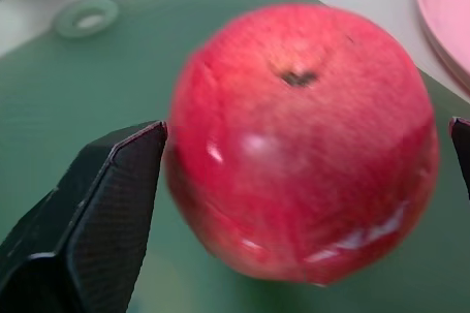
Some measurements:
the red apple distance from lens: 77 mm
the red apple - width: 63 mm
